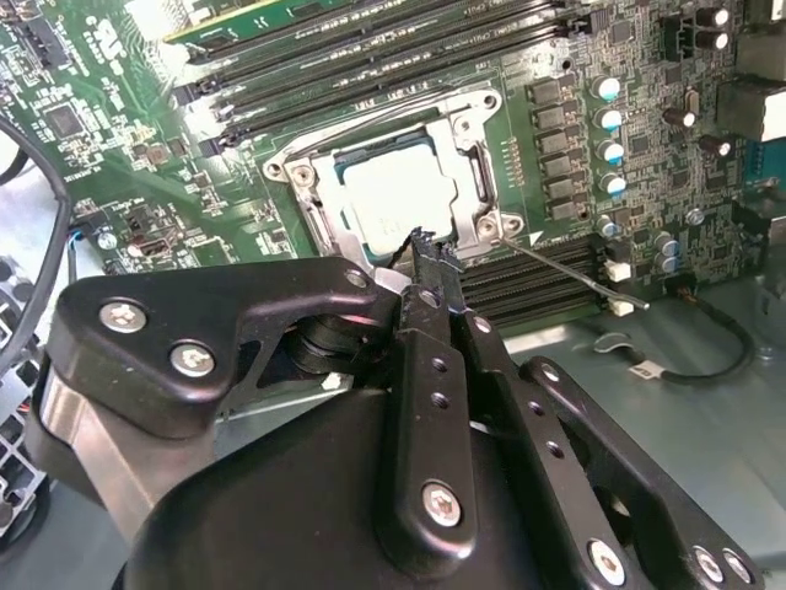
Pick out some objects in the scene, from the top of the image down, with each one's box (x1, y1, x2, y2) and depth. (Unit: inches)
1. green motherboard: [0, 0, 757, 320]; 7.9 in
2. black cable: [0, 114, 72, 377]; 7.3 in
3. black cable: [661, 290, 755, 386]; 7.8 in

